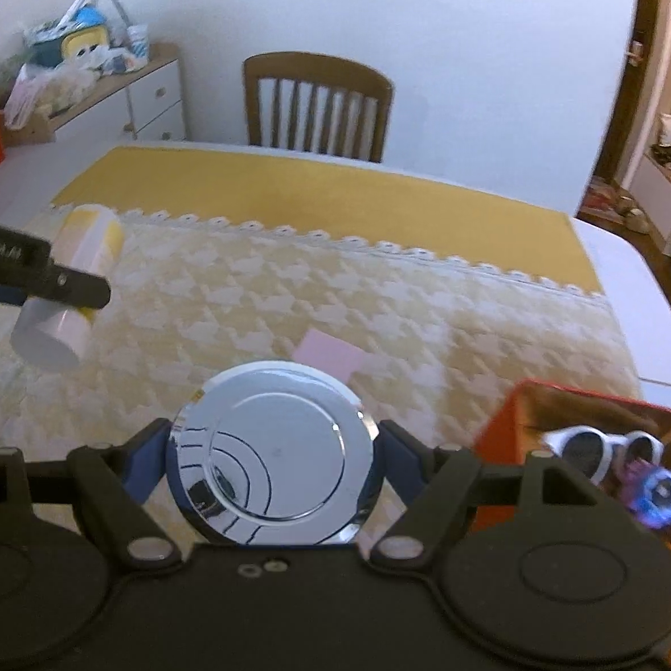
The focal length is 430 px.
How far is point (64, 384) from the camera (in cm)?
29.5
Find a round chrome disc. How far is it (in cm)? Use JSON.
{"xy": [269, 451], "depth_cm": 11.8}
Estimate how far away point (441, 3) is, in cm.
77.7
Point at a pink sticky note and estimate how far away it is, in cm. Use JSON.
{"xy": [328, 354], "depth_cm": 28.8}
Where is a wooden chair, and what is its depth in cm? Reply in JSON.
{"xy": [318, 105], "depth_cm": 105.8}
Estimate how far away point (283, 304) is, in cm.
35.1
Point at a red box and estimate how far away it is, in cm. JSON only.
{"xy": [588, 412], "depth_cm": 22.2}
